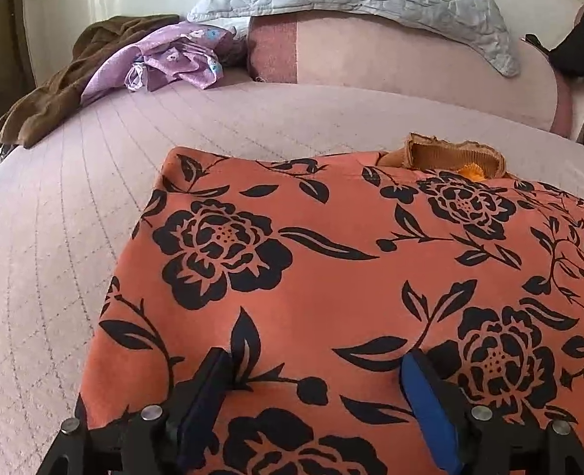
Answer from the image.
[INFO] pixel of the purple cloth: (170, 60)
[INFO] the spot at pixel (157, 412) distance from lens: 2.7 inches
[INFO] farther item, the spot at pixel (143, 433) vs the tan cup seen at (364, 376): No tan cup in view
